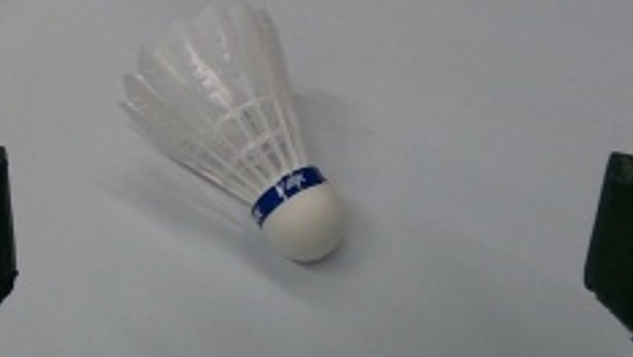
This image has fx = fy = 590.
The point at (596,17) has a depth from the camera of 255 mm.
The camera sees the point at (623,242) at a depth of 86 mm.
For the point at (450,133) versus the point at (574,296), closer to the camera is the point at (574,296).
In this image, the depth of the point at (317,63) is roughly 247 mm.
